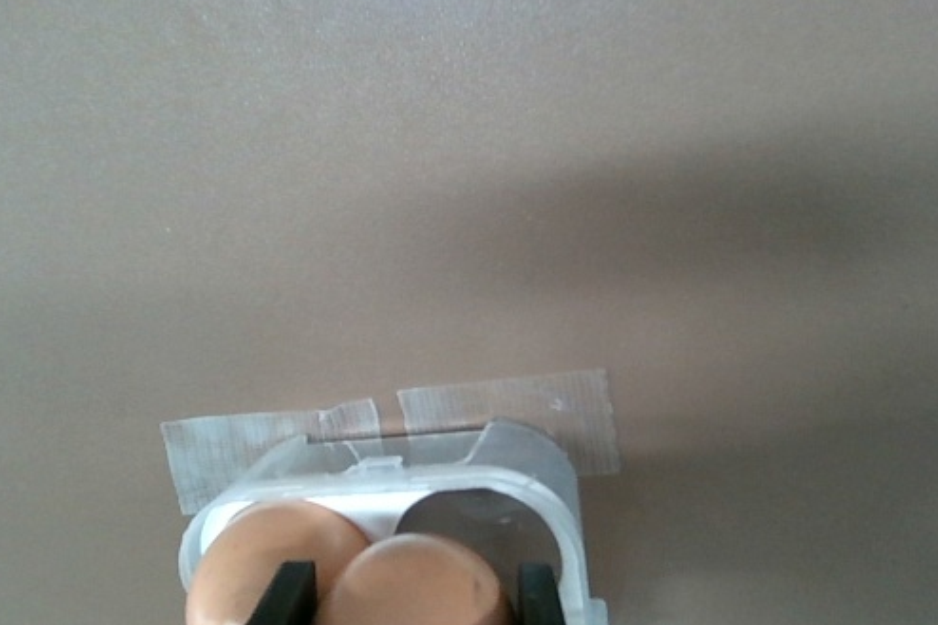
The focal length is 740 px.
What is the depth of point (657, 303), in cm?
18.5
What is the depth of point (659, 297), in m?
0.185
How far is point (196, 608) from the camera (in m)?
0.164
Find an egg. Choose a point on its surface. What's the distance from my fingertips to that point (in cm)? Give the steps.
Where the fingertips would meet: pixel (419, 605), depth: about 16.4 cm
Egg: pixel (266, 534), depth: about 16.3 cm
Forward = object depth - fingertip depth = 16.3 - 16.4 = -0.1 cm
Right of the fingertips: about -3.4 cm
Down from the fingertips: about -1.6 cm
Straight-line distance = sqrt(forward^2 + right^2 + down^2) = sqrt((-0.1)^2 + (-3.4)^2 + (-1.6)^2) = 3.8 cm
